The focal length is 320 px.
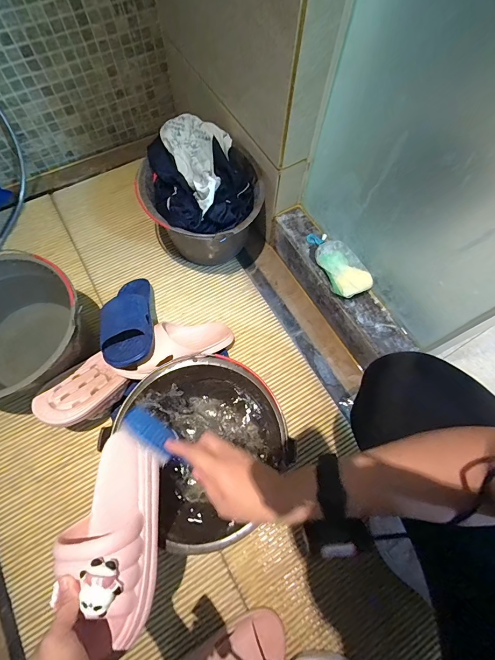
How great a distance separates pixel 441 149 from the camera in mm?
428

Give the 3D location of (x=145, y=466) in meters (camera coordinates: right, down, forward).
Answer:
(-0.138, 0.183, 0.432)

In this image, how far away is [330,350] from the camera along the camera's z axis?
0.774m

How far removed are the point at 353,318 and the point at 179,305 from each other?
406 mm

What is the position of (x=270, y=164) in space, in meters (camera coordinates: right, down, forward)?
(0.048, -0.341, 0.665)

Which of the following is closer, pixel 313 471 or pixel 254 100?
pixel 313 471

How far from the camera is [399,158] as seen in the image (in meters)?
0.493

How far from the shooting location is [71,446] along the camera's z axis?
0.664 m

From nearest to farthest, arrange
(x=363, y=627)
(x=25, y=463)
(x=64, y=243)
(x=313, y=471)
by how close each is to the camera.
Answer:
(x=313, y=471), (x=363, y=627), (x=25, y=463), (x=64, y=243)

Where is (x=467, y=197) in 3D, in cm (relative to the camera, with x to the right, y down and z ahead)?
(28.6, -17.2, 41.8)

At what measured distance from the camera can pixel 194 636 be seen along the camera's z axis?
21.70 inches

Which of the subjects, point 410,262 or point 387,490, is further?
point 410,262

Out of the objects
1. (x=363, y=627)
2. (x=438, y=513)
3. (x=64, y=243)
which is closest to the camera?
(x=438, y=513)

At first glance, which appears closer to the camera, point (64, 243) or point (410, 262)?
point (410, 262)

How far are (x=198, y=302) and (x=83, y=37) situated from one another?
66.4 centimetres

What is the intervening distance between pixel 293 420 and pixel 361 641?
377 millimetres

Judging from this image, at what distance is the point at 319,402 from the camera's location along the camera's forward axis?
711 mm

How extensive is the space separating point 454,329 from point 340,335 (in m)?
0.239

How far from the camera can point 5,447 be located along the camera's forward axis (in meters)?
0.652

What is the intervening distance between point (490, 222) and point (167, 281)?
2.131 feet

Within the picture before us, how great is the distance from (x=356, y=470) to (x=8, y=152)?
1.093 m

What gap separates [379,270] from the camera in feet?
2.122

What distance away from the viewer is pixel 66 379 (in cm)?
62.1
